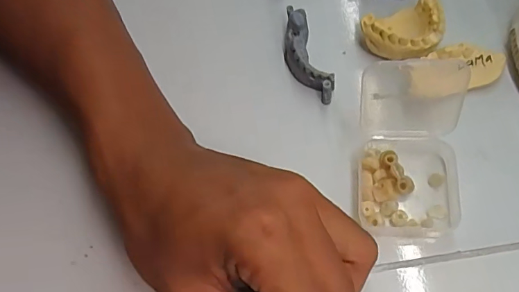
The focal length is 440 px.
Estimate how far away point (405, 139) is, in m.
0.255
